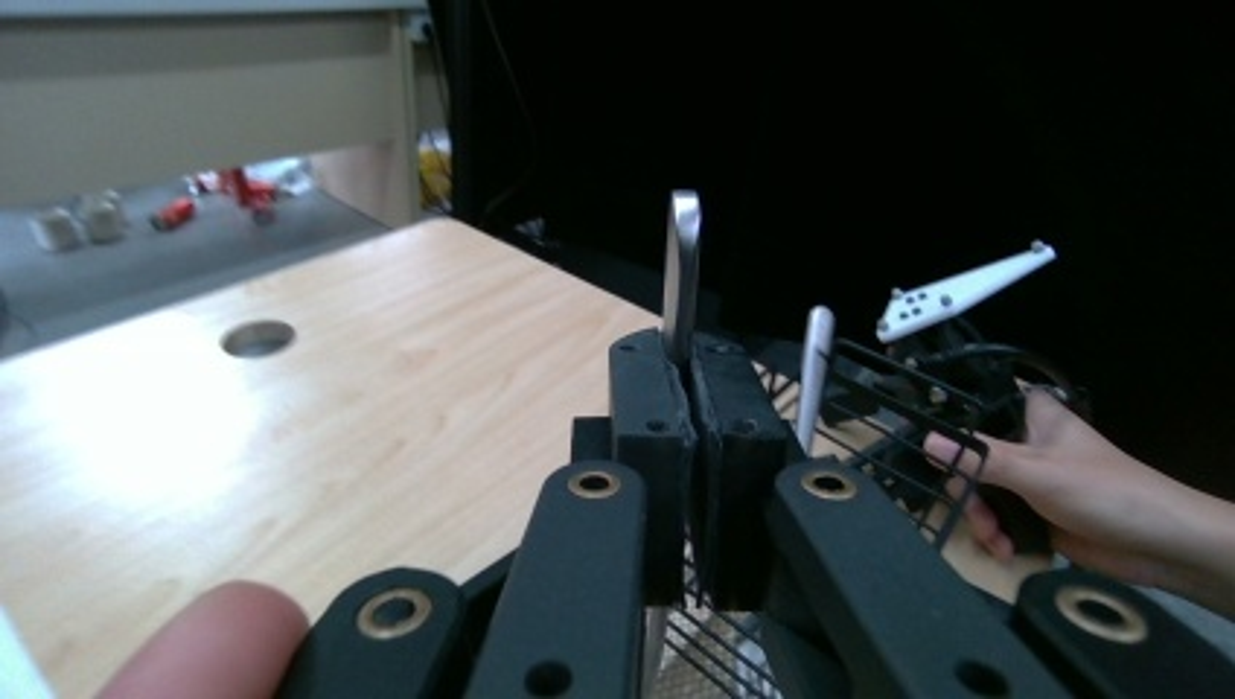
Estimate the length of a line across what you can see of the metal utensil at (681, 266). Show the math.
Real size ≈ 2.8 cm
Edges: (676, 362), (686, 190)
Size in the image = sqrt((686 - 676)^2 + (362 - 190)^2) = 172 px
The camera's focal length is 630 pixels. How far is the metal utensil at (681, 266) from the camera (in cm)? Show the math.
Depth = focal length * real size / size in the image = 630 * 2.8 / 172 = 10.3 cm
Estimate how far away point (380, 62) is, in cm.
176.8
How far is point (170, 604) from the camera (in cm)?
29.5
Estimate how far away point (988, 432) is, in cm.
34.5
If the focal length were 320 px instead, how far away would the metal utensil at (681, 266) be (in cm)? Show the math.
Depth = focal length * real size / size in the image = 320 * 2.8 / 172 = 5.2 cm
